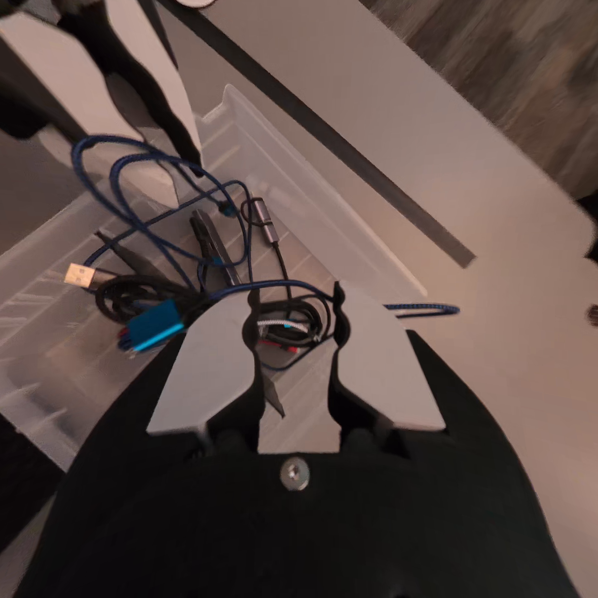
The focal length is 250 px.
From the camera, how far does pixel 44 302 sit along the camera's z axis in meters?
0.20

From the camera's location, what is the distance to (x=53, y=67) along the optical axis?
10.0cm

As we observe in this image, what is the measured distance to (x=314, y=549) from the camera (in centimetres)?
4.1

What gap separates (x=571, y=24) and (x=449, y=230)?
2018 millimetres

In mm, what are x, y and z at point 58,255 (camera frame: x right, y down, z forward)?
(-168, -30, 175)

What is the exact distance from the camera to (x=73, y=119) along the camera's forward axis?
0.11 meters

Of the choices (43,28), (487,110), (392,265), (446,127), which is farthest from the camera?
(487,110)

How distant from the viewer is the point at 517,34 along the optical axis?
1.23 meters

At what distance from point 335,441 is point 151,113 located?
0.32 metres

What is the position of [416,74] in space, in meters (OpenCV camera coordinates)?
(0.149, -0.284, 0.317)

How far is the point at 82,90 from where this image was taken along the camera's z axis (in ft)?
0.36

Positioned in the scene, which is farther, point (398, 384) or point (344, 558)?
point (398, 384)

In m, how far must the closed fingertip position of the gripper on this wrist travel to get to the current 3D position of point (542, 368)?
0.38

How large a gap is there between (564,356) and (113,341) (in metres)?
0.57

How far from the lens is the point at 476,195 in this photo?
318mm

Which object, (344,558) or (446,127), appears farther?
(446,127)

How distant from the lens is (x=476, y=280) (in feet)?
1.02

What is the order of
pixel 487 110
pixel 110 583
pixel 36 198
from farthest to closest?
pixel 487 110 > pixel 36 198 > pixel 110 583

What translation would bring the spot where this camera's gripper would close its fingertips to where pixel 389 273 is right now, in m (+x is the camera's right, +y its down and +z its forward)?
(0.075, -0.013, 0.059)

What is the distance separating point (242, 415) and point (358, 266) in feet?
0.61

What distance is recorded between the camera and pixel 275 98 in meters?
0.29

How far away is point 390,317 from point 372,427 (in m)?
0.05

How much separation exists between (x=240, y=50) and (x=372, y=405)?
0.39 metres

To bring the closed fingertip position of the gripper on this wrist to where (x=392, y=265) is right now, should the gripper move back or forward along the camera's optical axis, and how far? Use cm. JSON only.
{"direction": "forward", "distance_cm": 4.8}

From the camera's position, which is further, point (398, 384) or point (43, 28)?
point (43, 28)

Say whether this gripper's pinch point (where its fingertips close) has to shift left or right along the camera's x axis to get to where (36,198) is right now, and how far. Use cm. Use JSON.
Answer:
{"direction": "left", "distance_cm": 26.0}

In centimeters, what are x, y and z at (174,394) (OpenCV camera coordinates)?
(-3.5, 2.7, 7.0)
